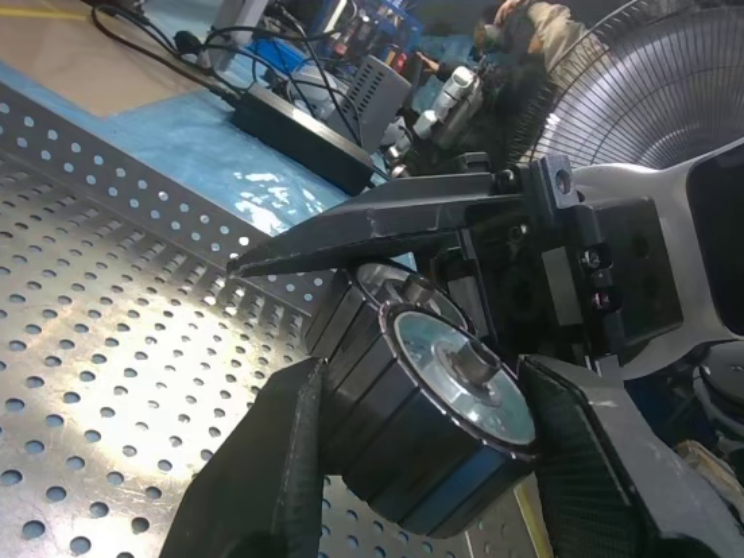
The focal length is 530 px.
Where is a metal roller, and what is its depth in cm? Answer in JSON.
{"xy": [429, 434], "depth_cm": 8.3}
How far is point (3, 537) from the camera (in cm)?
15.5
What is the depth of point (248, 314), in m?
0.337
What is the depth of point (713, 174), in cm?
12.8
